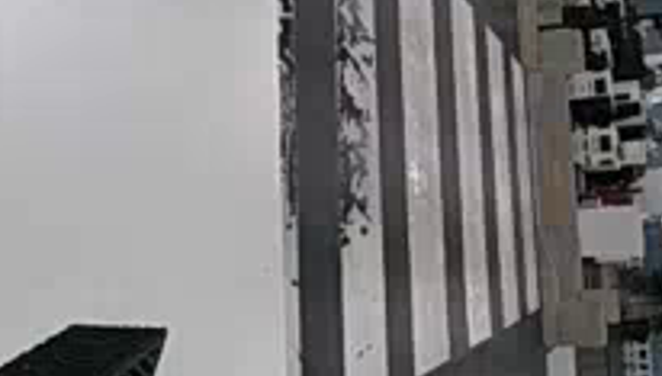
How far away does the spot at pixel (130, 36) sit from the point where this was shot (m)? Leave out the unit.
0.56
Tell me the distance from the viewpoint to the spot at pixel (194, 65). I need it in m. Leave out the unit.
0.63
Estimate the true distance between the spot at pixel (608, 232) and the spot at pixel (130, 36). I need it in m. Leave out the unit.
8.68
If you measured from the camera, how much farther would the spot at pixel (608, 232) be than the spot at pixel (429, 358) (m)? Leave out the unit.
4.99
